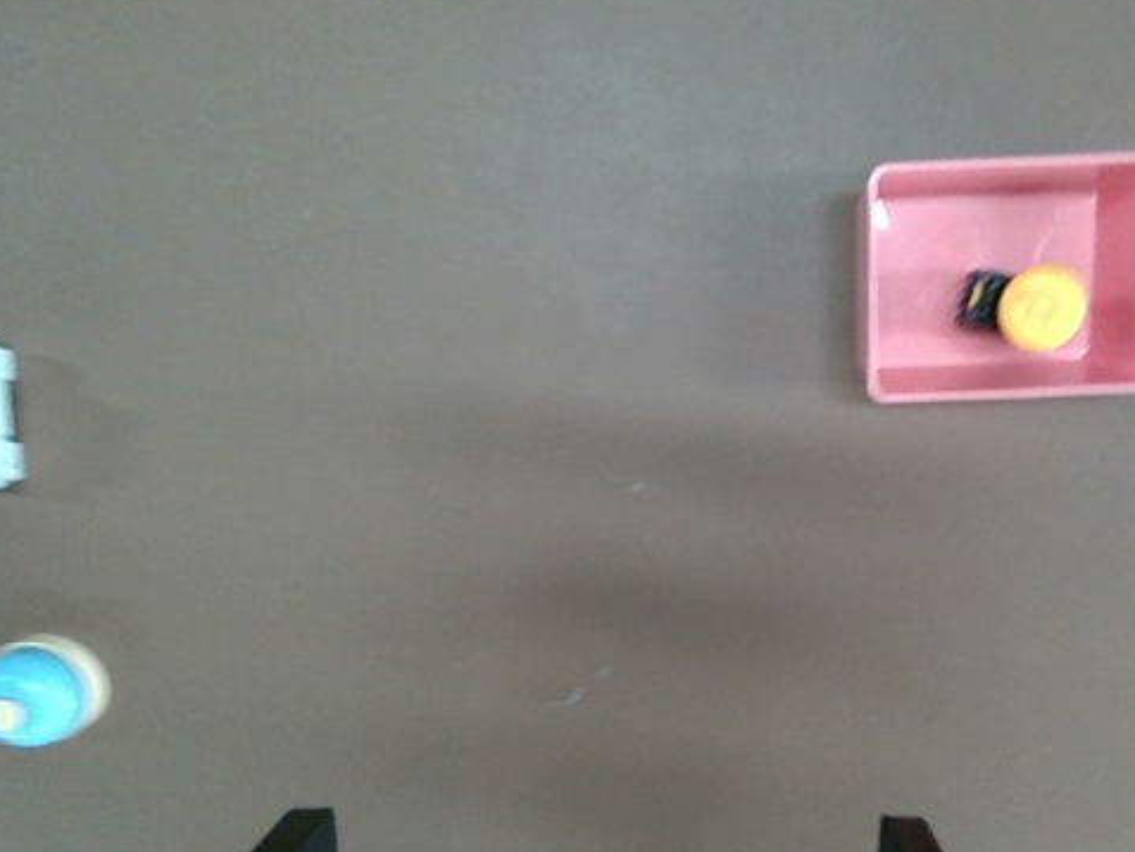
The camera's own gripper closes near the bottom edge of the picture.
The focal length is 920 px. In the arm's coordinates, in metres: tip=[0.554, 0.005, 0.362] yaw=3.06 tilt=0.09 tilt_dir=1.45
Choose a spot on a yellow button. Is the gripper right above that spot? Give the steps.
Yellow button: pixel (1045, 305)
Spot straight below the gripper: (653, 476)
Gap right in the picture ~ 0.182 m
Gap up in the picture ~ 0.093 m
Picture right, in the arm's axes = (cos(yaw), sin(yaw)) = (cos(3.06), sin(3.06)) = (-0.997, 0.082)
Picture up, in the arm's axes = (-sin(yaw), cos(yaw)) = (-0.082, -0.997)
Move = gap right * picture right + gap up * picture up = 0.182 * (-0.997, 0.082) + 0.093 * (-0.082, -0.997) = (-0.189, -0.078) m
Goal = tip + move = (0.554, 0.005) + (-0.189, -0.078) = (0.365, -0.073) m
Distance to move = sqrt((-0.189)**2 + (-0.078)**2) = 0.204 m
Lined up (within 0.02 m)? 0.204 >= 0.02, so no
